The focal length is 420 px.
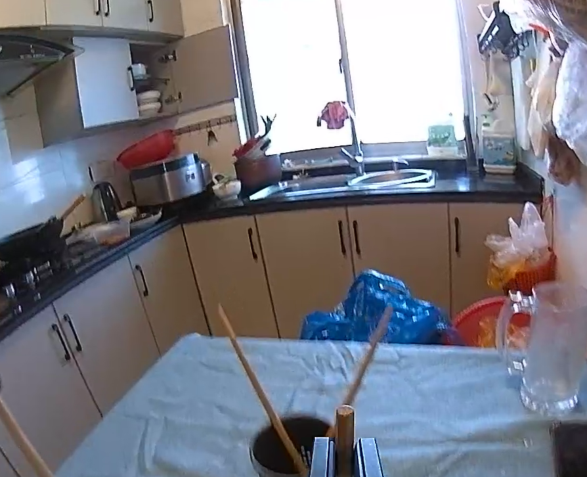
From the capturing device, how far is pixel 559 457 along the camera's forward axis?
1.107ft

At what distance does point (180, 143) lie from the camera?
2.255 meters

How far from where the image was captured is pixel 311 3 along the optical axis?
6.393 feet

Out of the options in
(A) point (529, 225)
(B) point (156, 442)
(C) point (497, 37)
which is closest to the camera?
(B) point (156, 442)

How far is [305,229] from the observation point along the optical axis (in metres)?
1.598

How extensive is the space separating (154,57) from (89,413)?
1853mm

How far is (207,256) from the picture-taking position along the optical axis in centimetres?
178.4

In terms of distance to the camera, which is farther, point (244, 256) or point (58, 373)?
point (244, 256)

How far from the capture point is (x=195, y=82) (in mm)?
2129

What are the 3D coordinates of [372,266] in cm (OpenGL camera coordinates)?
(29.5, -10.2, -155.2)

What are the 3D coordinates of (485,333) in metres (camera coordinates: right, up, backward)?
(0.456, -0.211, -0.895)

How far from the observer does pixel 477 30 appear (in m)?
1.625

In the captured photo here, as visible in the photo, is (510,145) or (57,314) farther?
(510,145)

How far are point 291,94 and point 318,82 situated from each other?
0.514ft

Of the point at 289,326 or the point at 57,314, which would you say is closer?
the point at 57,314

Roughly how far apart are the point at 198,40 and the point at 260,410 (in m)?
2.087

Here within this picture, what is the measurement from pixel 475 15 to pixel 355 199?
1102 mm

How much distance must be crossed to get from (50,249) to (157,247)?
0.439 m

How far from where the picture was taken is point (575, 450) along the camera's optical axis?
1.105ft

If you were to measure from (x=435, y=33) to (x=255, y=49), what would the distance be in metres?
0.922

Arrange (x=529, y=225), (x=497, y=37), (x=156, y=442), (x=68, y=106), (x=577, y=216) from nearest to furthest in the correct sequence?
(x=156, y=442)
(x=577, y=216)
(x=529, y=225)
(x=497, y=37)
(x=68, y=106)

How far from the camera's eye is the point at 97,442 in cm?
49.9

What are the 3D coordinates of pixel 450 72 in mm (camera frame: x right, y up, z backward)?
(717, 849, -1817)
